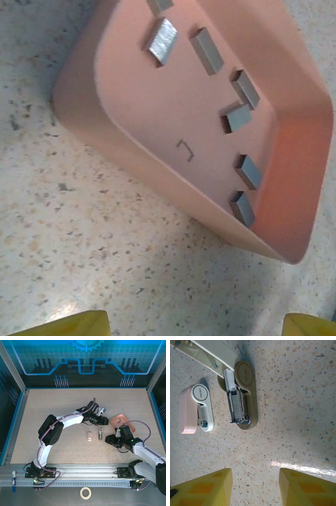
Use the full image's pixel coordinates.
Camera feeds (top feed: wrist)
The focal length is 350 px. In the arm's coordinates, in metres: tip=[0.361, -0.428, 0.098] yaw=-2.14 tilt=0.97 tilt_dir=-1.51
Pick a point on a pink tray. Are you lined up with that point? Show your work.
Pink tray: at (303, 166)
Going straight down, the gripper lands at: (47, 287)
Offset right in the picture ≈ 0.184 m
Offset up in the picture ≈ 0.068 m
Picture right, in the arm's axes = (cos(yaw), sin(yaw)) = (cos(-2.14), sin(-2.14)) = (-0.539, -0.842)
Picture up, in the arm's axes = (-sin(yaw), cos(yaw)) = (0.842, -0.539)
Move = offset right × picture right + offset up × picture up = 0.184 × (-0.539, -0.842) + 0.068 × (0.842, -0.539) = (-0.042, -0.192) m
Goal = tip + move = (0.361, -0.428) + (-0.042, -0.192) = (0.319, -0.620) m
Length of the move = √((-0.042)² + (-0.192)²) = 0.197 m
Lined up (within 0.02 m)? 0.197 ≥ 0.02, so no
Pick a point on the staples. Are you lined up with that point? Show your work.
Staples: at (163, 39)
Going straight down, the gripper lands at: (47, 287)
Offset right in the picture ≈ 0.055 m
Offset up in the picture ≈ 0.123 m
Picture right, in the arm's axes = (cos(yaw), sin(yaw)) = (cos(-2.14), sin(-2.14)) = (-0.539, -0.842)
Picture up, in the arm's axes = (-sin(yaw), cos(yaw)) = (0.842, -0.539)
Move = offset right × picture right + offset up × picture up = 0.055 × (-0.539, -0.842) + 0.123 × (0.842, -0.539) = (0.074, -0.113) m
Goal = tip + move = (0.361, -0.428) + (0.074, -0.113) = (0.435, -0.541) m
Length of the move = √(0.074² + (-0.113)²) = 0.135 m
Lined up (within 0.02 m)? 0.135 ≥ 0.02, so no
